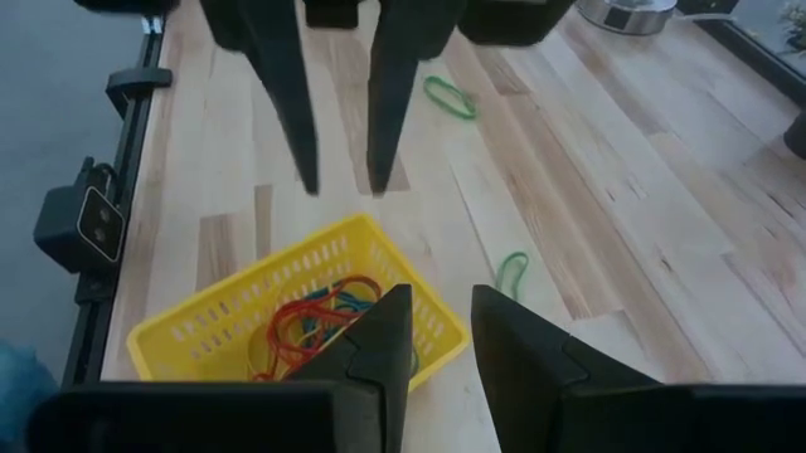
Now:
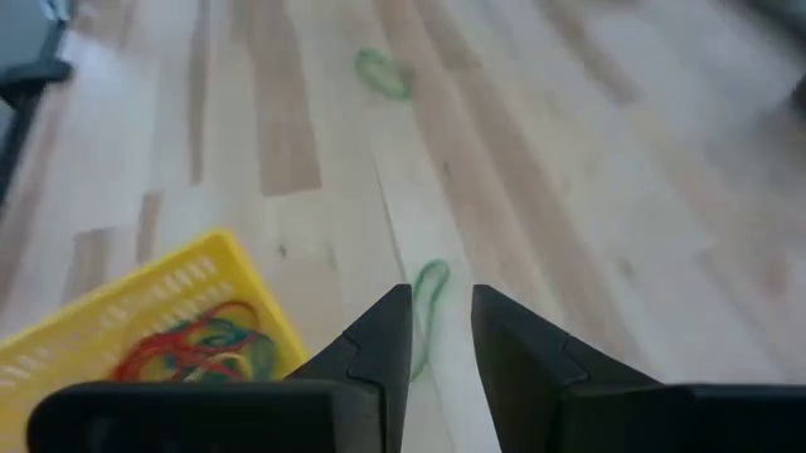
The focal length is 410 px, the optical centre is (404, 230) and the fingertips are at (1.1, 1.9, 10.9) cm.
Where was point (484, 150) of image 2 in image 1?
[542, 166]
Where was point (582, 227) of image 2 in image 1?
[628, 231]
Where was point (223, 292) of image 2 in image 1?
[350, 267]
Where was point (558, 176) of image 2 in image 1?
[604, 190]
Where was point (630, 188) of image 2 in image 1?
[664, 202]
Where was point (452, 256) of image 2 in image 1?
[528, 249]
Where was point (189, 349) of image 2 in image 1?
[327, 313]
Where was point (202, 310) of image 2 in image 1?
[336, 280]
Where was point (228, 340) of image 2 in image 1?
[354, 308]
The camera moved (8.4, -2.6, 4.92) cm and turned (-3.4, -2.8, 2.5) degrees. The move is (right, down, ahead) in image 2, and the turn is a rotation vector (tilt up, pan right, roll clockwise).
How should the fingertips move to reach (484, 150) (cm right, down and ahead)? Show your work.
In image 1: (542, 166)
Lens distortion: small
Corrected for the turn = (542, 166) rotated by (3.4, 2.8, -2.5) degrees = (563, 133)
Disparity in x = 563 - 484 = 79 px
Pixels from centre = 563 - 404 = 159 px
Depth = (focal length × move right - pixels from centre × move ahead) / disparity = (410 × 8.4 - 159 × 4.92) / 79 = (3444 - 782.28) / 79 = 2661.72 / 79 = 33.7 cm
Right of the camera = (x - centre x) × depth / focal length = (484 - 404) × 33.7 / 410 = 6.6 cm
Down from the camera = (y - centre y) × depth / focal length = (150 - 230) × 33.7 / 410 = -6.6 cm
From the fingertips = (right, down, depth) - fingertips = (6.6, -6.6, 33.7) - (1.1, 1.9, 10.9) = (5.5, -8.5, 22.8) cm
Between the fingers? no
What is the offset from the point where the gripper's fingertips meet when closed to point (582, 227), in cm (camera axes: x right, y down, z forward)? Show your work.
In image 1: (628, 231)
Lens distortion: small
Corrected for the turn = (628, 231) rotated by (3.4, 2.8, -2.5) degrees = (655, 196)
Disparity in x = 655 - 582 = 73 px
Pixels from centre = 655 - 404 = 251 px
Depth = (focal length × move right - pixels from centre × move ahead) / disparity = (410 × 8.4 - 251 × 4.92) / 73 = (3444 - 1234.92) / 73 = 2209.08 / 73 = 30.3 cm
Right of the camera = (x - centre x) × depth / focal length = (582 - 404) × 30.3 / 410 = 13.2 cm
Down from the camera = (y - centre y) × depth / focal length = (227 - 230) × 30.3 / 410 = -0.2 cm
From the fingertips = (right, down, depth) - fingertips = (13.2, -0.2, 30.3) - (1.1, 1.9, 10.9) = (12.1, -2.1, 19.4) cm
Between the fingers? no
